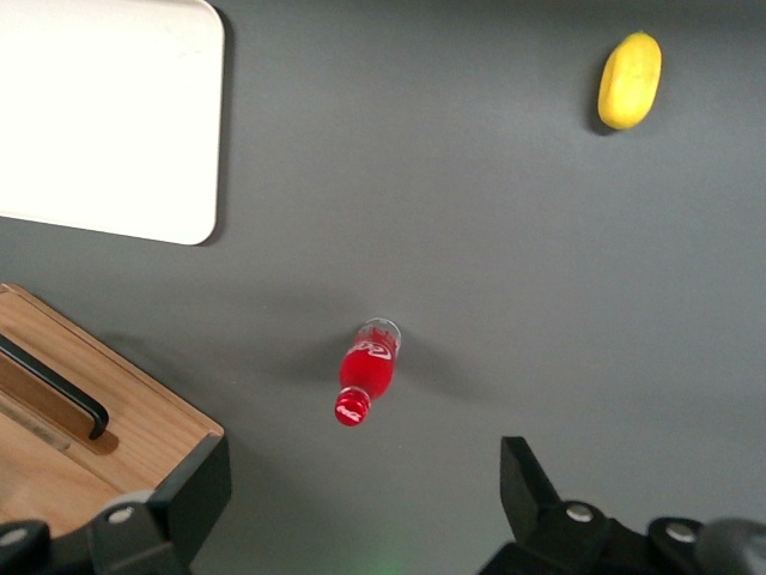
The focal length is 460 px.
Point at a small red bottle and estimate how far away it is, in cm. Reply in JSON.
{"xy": [371, 358], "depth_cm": 44.8}
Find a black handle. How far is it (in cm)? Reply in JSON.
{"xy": [8, 347], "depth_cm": 47.6}
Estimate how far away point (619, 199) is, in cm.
50.7
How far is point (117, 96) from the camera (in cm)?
52.9
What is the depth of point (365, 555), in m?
0.644
